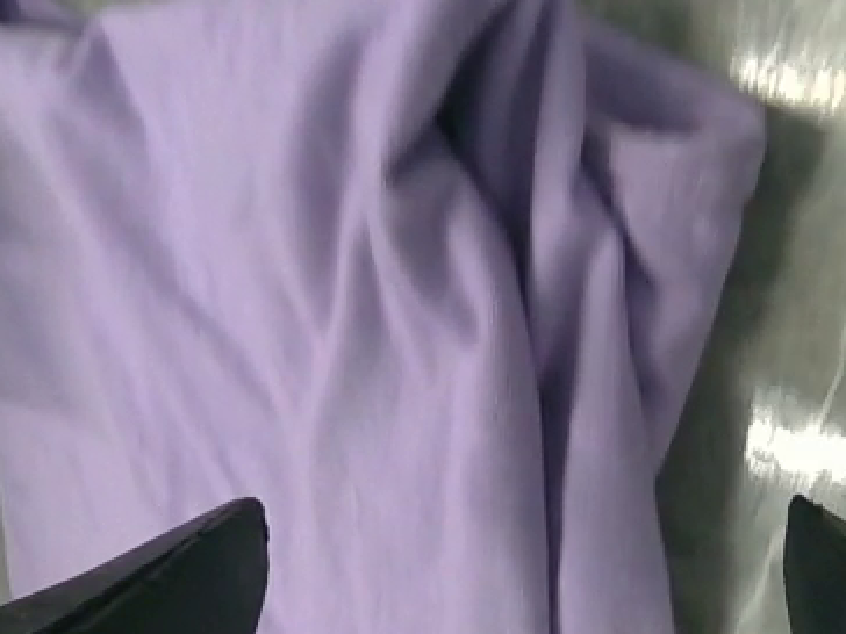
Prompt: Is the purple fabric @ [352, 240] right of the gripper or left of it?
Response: left

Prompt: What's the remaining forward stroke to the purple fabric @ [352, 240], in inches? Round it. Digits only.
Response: 2

